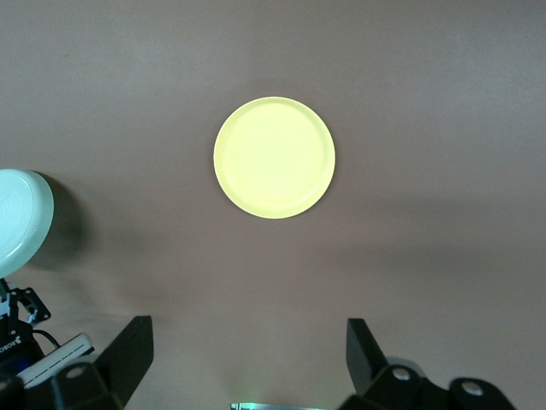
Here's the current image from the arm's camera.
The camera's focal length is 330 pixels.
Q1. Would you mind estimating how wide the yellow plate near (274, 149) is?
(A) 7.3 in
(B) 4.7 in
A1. A

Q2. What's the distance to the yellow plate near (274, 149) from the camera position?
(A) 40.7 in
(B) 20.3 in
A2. B

